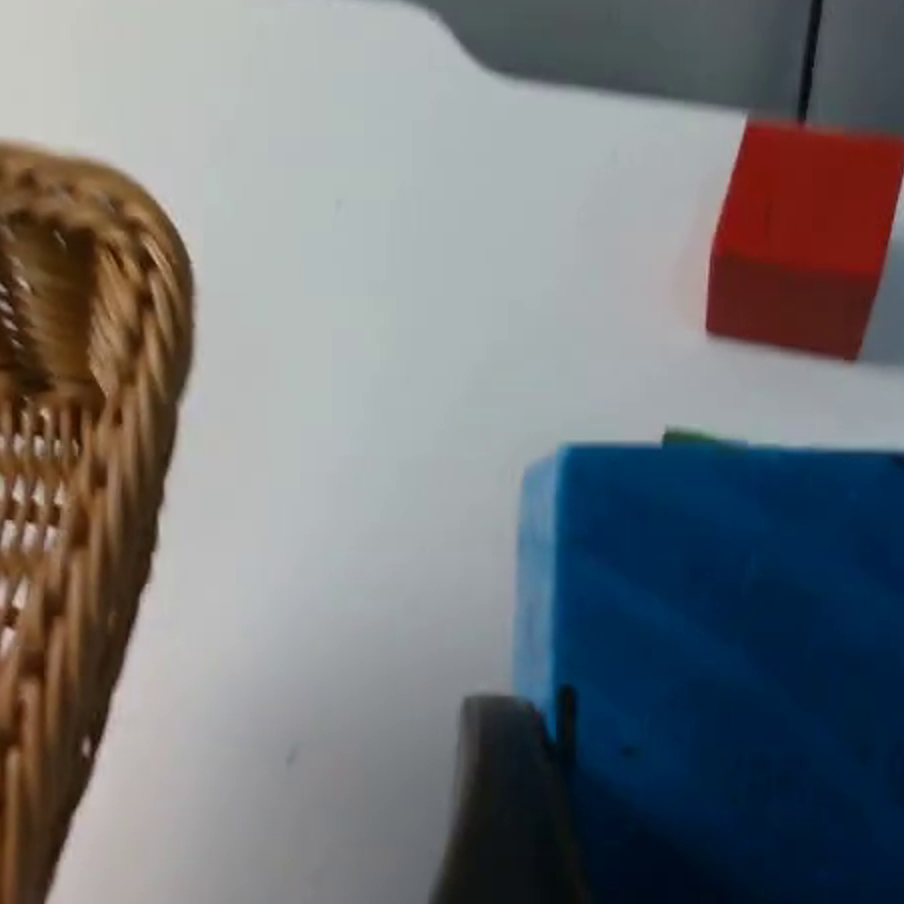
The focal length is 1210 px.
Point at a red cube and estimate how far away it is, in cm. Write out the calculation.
Location: (809, 209)
Edge pixels: (781, 345), (824, 131)
Size in pixels = √((824 − 781)² + (345 − 131)²) = 218 px
Real size ≈ 7.0 cm
Distance from the camera = focal length × real size / size in pixels = 1210 × 7.0 / 218 = 38.9 cm
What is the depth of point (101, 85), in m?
0.55
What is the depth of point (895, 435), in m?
0.40
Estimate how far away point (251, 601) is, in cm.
42.7
